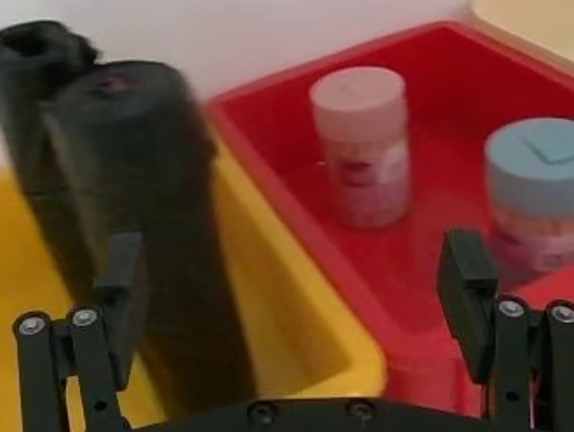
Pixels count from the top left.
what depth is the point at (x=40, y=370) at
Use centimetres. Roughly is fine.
14
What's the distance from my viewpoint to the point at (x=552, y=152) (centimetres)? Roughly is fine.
30
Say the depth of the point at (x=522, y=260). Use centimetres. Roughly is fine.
32
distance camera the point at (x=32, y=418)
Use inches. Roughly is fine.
5
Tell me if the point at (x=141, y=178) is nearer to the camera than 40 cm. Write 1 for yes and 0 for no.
1
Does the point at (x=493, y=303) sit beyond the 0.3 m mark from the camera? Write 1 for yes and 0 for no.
0
